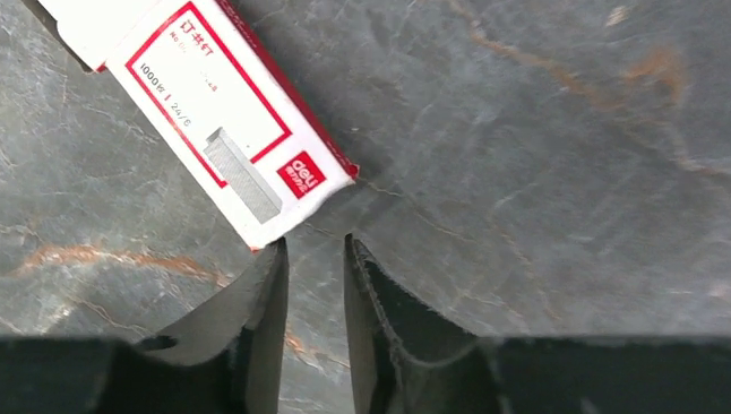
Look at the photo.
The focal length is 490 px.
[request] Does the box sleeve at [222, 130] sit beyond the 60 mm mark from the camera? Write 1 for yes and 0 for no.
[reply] 1
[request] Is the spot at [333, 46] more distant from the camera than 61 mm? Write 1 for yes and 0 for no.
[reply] 1
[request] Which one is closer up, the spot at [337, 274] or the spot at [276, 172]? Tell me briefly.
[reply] The spot at [276, 172] is closest.
